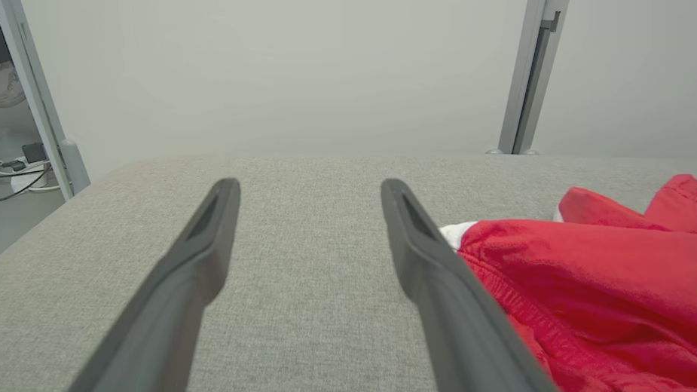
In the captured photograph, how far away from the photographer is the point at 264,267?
0.943 ft

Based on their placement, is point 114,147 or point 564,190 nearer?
point 564,190

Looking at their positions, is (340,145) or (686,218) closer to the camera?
(686,218)

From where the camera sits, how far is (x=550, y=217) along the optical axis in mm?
337

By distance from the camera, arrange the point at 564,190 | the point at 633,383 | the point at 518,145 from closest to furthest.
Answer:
the point at 633,383
the point at 564,190
the point at 518,145

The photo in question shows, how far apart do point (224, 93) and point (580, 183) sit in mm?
632

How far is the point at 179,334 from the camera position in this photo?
0.066 meters

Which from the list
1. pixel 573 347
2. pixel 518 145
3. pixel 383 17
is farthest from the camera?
pixel 518 145

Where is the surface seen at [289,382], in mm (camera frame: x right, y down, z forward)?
(-33, 105, 215)

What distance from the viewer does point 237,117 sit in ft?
2.500

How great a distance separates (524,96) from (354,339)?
65.6 cm

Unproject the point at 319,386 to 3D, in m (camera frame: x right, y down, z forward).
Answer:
(-0.016, 0.106, 0.213)

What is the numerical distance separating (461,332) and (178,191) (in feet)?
1.266

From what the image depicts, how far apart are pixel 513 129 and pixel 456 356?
76.8 centimetres

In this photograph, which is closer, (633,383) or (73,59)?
(633,383)

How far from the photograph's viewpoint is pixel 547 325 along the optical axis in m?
0.221

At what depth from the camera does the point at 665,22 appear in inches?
24.58

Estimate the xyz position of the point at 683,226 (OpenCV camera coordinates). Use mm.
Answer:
(205, 19, 236)

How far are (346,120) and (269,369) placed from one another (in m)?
0.592

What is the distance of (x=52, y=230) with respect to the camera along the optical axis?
0.348 m

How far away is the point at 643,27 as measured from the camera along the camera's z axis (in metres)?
0.630

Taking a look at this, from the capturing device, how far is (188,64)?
70.5 cm

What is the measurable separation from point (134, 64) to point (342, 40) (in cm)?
43.4
